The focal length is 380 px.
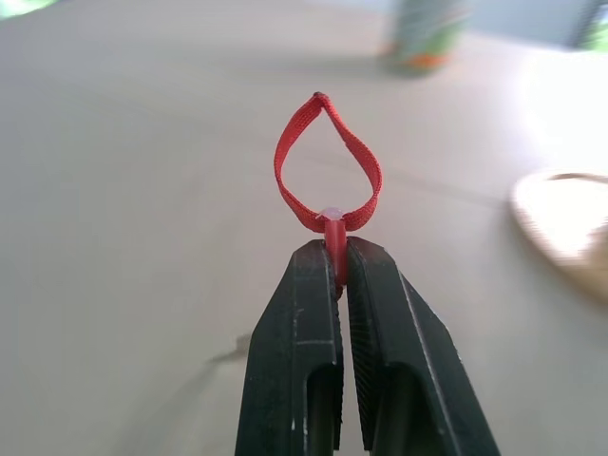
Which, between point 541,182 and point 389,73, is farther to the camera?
point 389,73

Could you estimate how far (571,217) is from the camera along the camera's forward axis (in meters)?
0.219

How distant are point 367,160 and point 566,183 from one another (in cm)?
20.4

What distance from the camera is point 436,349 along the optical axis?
2.45 inches

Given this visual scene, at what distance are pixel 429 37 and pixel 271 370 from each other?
0.364 meters

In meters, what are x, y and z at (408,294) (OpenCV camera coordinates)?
(0.019, 0.013, 0.071)

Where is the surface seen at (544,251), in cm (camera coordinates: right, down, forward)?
(13.3, 1.3, 20.7)

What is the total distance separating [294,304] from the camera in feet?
0.226

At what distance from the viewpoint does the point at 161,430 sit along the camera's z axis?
123 mm

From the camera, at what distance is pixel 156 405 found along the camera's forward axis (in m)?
0.129

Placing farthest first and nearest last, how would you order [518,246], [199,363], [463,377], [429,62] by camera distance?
1. [429,62]
2. [518,246]
3. [199,363]
4. [463,377]

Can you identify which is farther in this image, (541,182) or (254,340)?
(541,182)

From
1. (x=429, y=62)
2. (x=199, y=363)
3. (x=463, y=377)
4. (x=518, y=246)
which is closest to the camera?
(x=463, y=377)

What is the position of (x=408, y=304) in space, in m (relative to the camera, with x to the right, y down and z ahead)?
(0.019, 0.014, 0.069)

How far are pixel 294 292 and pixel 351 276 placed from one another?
1.6 centimetres

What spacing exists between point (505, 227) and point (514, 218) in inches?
0.52

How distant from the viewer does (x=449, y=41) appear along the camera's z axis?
34.5cm

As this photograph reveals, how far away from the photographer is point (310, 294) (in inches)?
2.78

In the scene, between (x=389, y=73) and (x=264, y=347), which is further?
(x=389, y=73)

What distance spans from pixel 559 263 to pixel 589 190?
7.9 cm

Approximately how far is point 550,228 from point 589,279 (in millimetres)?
37

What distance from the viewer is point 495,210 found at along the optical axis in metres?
0.229

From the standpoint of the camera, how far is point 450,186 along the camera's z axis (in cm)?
24.1
